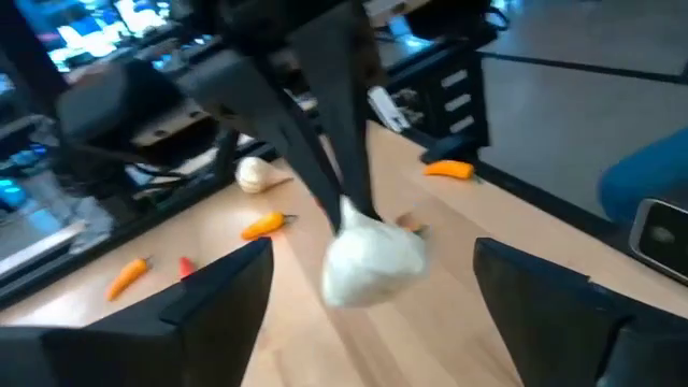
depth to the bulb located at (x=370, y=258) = 10.8 cm
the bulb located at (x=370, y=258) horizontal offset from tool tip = left 0.3 cm
